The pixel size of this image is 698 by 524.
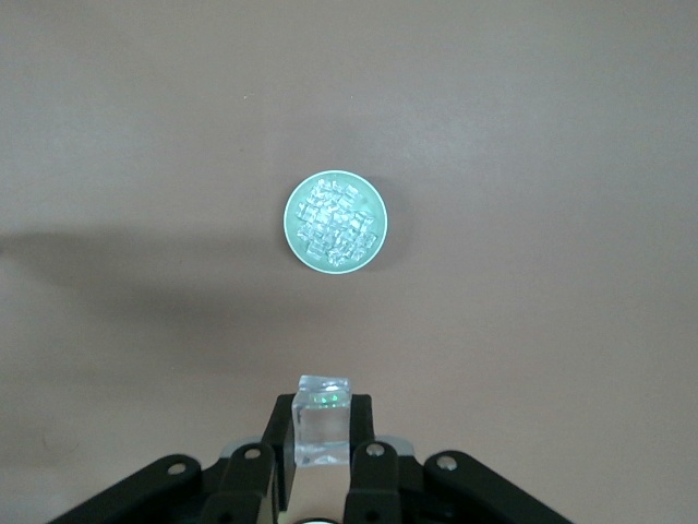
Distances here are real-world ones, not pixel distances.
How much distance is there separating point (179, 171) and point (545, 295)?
21.87 inches

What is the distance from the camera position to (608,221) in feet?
1.937

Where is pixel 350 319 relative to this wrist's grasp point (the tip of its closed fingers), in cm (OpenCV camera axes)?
(1.0, 2.3, 46.4)

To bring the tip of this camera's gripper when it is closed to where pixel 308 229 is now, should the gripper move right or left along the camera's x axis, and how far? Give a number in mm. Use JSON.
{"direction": "left", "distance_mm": 48}

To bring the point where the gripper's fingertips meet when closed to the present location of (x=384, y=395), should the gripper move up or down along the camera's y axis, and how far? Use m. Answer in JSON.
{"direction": "down", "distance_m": 0.144}

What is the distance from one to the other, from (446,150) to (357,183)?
0.440 ft

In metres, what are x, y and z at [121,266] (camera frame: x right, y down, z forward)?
(-0.341, 0.005, 0.622)

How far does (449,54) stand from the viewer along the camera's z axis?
21.81 inches

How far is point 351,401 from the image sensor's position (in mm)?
149

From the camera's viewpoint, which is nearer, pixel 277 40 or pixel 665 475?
pixel 277 40

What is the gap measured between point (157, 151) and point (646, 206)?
68.9cm

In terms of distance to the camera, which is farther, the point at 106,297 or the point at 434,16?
the point at 106,297

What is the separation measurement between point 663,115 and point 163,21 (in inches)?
26.79

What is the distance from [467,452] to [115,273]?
1.998 feet

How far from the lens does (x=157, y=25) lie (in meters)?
0.556

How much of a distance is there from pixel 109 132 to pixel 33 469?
570 mm

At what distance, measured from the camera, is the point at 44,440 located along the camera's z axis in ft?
2.242

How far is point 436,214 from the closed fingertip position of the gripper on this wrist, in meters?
0.469

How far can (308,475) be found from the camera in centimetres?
68.1

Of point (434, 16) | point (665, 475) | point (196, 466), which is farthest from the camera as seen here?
point (665, 475)

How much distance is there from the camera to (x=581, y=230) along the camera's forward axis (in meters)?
0.594

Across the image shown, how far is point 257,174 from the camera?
59.1 cm

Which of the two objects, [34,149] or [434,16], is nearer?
[434,16]

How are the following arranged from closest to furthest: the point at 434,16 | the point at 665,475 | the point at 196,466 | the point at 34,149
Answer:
the point at 196,466 → the point at 434,16 → the point at 34,149 → the point at 665,475

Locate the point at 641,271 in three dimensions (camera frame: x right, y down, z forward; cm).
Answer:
(41.9, 1.1, 60.3)

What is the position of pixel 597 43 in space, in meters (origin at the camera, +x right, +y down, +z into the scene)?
(0.321, -0.288, 0.546)

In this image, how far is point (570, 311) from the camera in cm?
61.7
